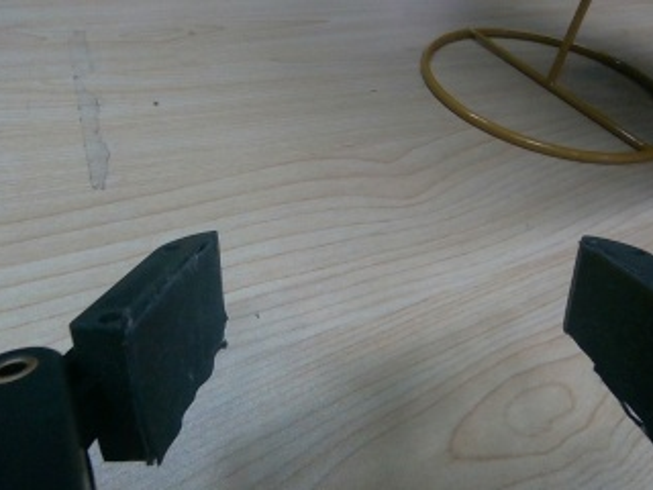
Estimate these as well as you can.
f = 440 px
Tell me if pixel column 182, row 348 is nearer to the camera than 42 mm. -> No.
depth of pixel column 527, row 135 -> About 231 mm.
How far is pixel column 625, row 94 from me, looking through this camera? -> About 276 mm.
